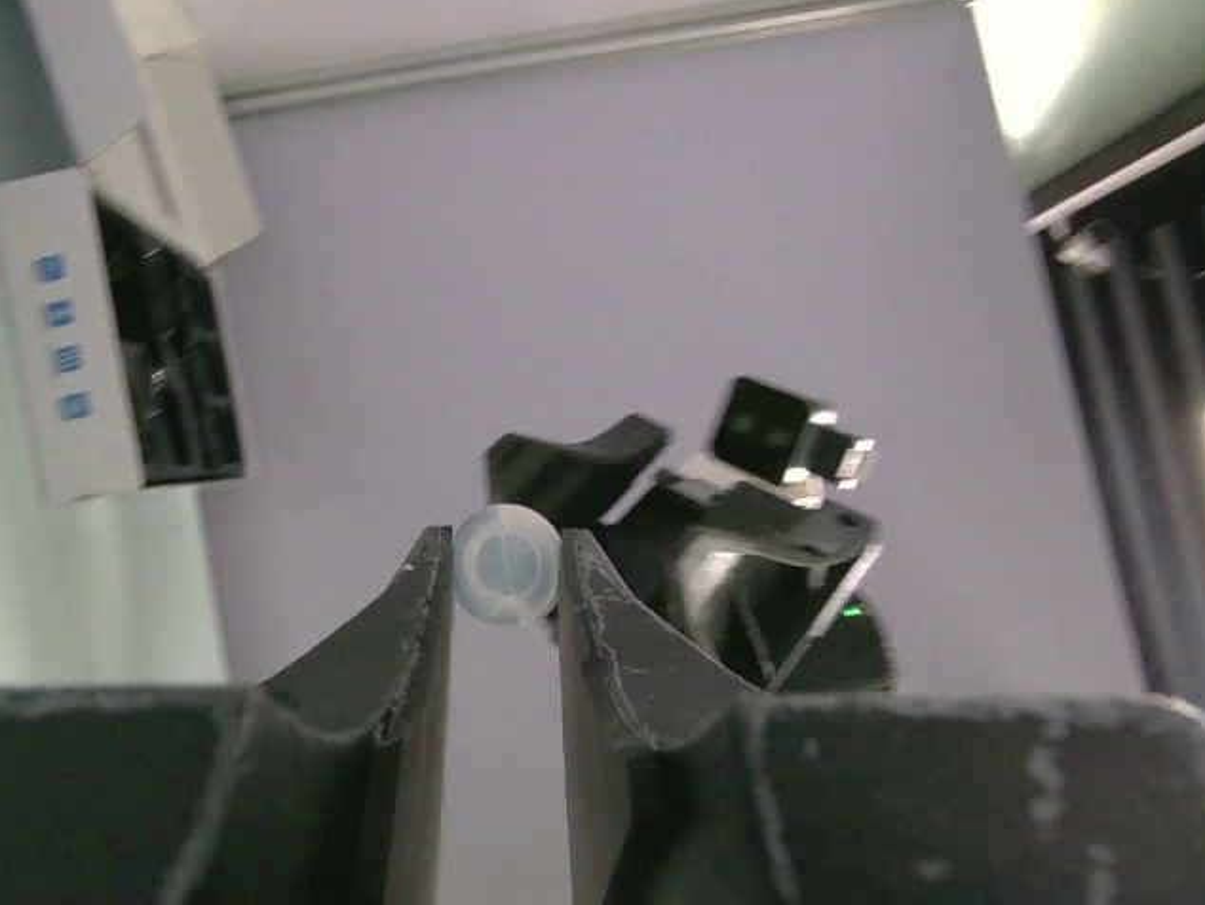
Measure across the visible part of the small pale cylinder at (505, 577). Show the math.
Real size ≈ 2.0 cm
Edges: (504, 624), (509, 504)
Size in pixels = √((509 - 504)² + (624 - 504)²) = 120 px
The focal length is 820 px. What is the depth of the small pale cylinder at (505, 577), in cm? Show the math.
Distance from the camera = focal length · real size / size in pixels = 820 · 2.0 / 120 = 13.7 cm
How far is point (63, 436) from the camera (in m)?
0.51
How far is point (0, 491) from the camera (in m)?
0.47
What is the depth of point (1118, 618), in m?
0.86
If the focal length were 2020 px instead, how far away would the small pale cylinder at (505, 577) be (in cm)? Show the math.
Distance from the camera = focal length · real size / size in pixels = 2020 · 2.0 / 120 = 33.7 cm
